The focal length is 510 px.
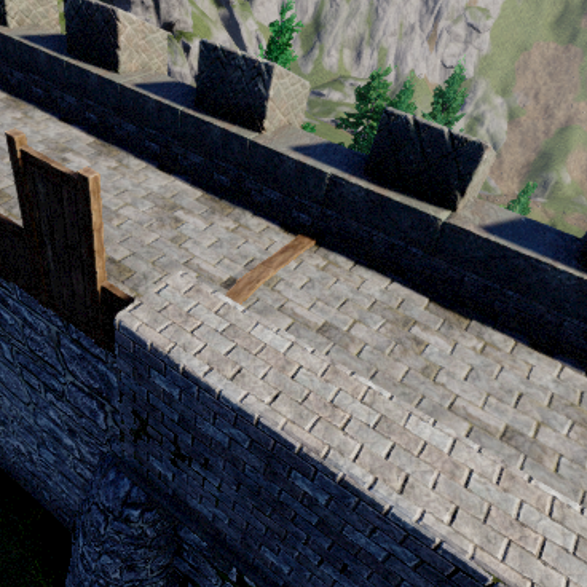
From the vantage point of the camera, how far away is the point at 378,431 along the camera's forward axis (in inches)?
163

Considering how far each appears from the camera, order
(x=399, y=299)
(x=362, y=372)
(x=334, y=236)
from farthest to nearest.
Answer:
(x=334, y=236) → (x=399, y=299) → (x=362, y=372)

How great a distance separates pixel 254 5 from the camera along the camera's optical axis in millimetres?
75023

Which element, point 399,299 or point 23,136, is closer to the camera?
point 23,136

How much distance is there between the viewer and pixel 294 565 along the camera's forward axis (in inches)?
192

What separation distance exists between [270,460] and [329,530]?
30.1 inches

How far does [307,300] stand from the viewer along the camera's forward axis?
267 inches

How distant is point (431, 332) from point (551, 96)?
91130 millimetres

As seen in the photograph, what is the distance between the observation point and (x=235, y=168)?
8076 mm

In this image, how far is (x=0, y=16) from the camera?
9.52 m

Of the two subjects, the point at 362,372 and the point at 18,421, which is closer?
the point at 362,372

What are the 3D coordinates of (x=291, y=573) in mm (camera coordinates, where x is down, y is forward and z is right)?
(2816, 4985, -43)

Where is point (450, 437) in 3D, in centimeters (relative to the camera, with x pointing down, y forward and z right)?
(117, 425, 122)

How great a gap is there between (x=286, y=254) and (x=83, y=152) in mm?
4173

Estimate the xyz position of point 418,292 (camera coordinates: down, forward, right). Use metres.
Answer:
(0.02, 7.42, 1.66)

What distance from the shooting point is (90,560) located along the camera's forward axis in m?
7.60

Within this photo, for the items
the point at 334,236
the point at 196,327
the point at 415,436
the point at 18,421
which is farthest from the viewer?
the point at 18,421

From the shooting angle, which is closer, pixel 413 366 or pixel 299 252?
pixel 413 366

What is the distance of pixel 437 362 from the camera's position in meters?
6.41

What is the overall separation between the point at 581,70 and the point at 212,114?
310ft

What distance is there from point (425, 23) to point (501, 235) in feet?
276

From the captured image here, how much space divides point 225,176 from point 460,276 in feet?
12.5

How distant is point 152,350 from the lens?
4380 millimetres
